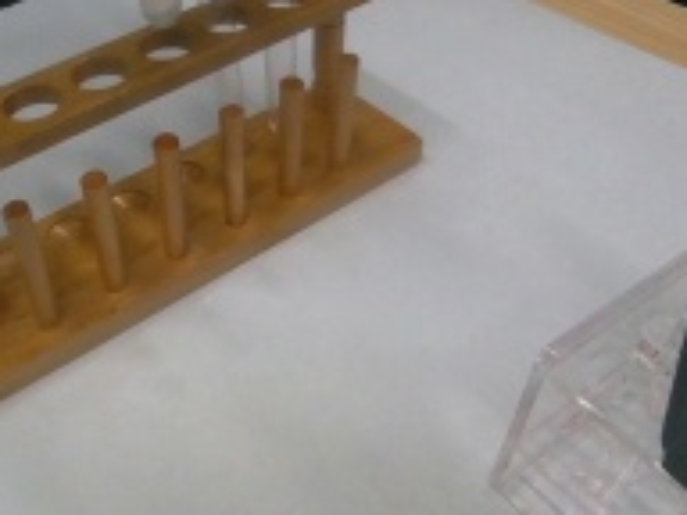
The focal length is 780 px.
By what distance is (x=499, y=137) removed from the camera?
0.409 m

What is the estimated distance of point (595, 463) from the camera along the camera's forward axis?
276 millimetres

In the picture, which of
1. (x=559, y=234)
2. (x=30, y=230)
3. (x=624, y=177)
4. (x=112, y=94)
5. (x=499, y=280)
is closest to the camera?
(x=30, y=230)

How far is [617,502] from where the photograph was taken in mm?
268

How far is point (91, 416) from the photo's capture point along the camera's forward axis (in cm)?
28.0

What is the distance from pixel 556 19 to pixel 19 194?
1.083ft

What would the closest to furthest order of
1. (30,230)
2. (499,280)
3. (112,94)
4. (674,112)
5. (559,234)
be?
(30,230) < (112,94) < (499,280) < (559,234) < (674,112)

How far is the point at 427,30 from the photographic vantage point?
481 mm

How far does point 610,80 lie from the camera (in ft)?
1.466

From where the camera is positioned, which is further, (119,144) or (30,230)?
(119,144)

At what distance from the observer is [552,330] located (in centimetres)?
32.4

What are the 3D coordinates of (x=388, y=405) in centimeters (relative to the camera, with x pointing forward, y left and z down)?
(29.3, -1.5, 5.5)

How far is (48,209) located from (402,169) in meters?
0.172

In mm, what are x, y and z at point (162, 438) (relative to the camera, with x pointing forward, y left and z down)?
(276, 66, 66)

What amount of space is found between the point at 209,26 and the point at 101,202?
0.096 m

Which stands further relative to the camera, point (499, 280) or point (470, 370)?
point (499, 280)

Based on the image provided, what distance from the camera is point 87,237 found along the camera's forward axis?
0.324 metres

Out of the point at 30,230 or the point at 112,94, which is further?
the point at 112,94

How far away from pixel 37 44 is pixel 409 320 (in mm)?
303

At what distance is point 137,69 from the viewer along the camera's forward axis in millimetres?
289

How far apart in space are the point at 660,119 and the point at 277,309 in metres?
0.229

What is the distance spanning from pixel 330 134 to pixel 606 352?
6.46 inches

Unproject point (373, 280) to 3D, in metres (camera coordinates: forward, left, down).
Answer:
(0.336, -0.011, 0.010)
